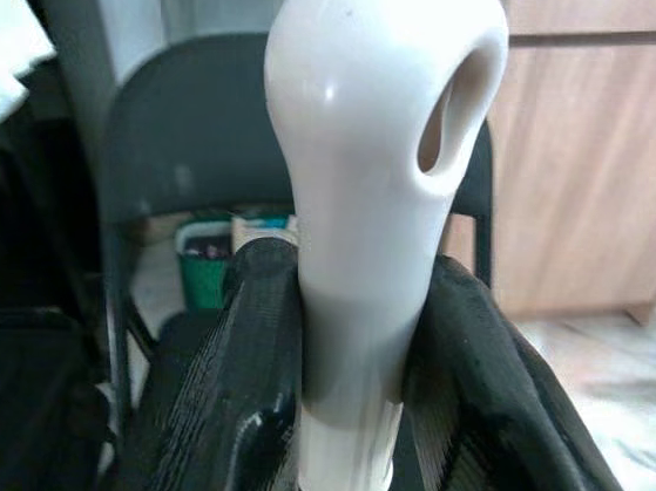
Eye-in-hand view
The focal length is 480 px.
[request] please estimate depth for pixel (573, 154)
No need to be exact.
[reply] About 35 in.
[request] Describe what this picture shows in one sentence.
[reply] Two black gripper fingers hold a glossy white handle with a hole near its rounded end, with a dark chair, a green container and a light wood-look panel behind it.
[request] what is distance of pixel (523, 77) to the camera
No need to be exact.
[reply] The depth is 31 in.
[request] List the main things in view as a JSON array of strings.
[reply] ["white handle with a hole near its end", "black gripper fingers", "dark chair", "green container", "light wood-look panel"]
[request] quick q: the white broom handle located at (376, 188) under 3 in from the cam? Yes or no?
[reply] yes
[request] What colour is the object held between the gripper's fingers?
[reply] White
